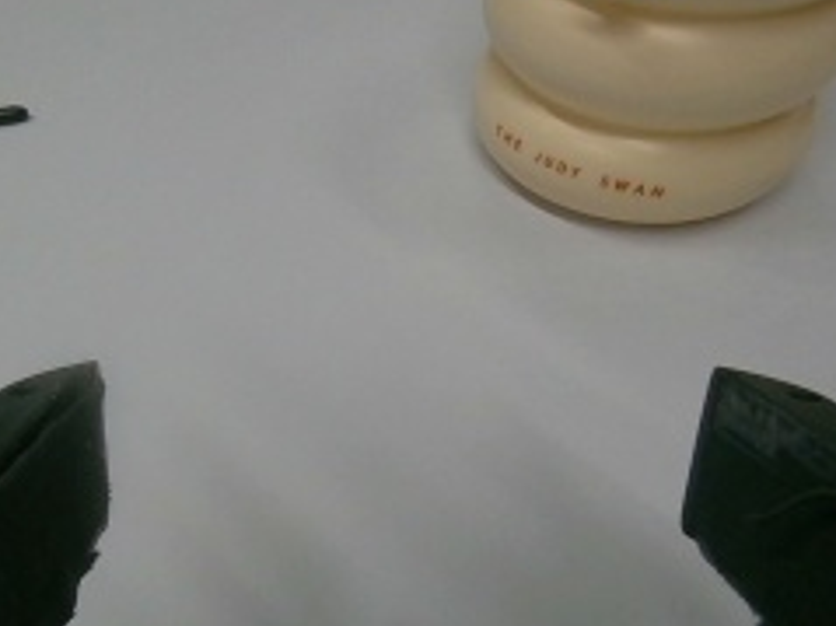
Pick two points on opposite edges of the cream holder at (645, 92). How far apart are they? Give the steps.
Physical size ≈ 9.2 cm
Edge pixels: (477, 89), (820, 89)
Apparent size = 820 - 477 = 343 px
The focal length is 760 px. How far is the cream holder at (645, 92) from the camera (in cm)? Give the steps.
Distance = focal length · physical size / apparent size = 760 · 9.2 / 343 = 20.4 cm
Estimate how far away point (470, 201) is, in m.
0.24
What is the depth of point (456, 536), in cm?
17.4
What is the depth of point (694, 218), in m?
0.22
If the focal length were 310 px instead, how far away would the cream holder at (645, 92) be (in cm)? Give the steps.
Distance = focal length · physical size / apparent size = 310 · 9.2 / 343 = 8.3 cm
